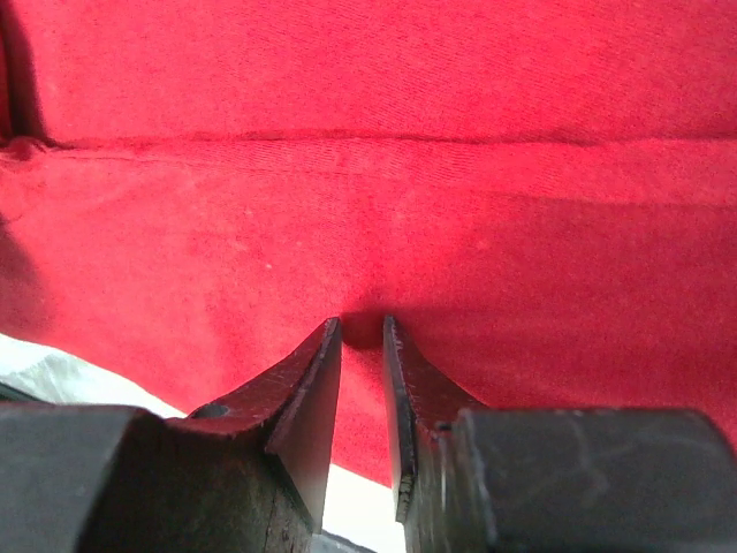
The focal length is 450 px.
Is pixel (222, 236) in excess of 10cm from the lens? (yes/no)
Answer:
Yes.
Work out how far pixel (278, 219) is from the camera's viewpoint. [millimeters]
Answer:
I'd estimate 146mm.
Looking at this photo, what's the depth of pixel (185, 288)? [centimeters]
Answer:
18.0cm from the camera.
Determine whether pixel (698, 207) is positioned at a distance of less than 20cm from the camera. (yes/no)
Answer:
Yes.
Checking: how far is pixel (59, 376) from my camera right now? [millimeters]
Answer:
Roughly 305mm from the viewpoint.
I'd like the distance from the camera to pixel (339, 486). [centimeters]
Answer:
Depth: 21.0cm.
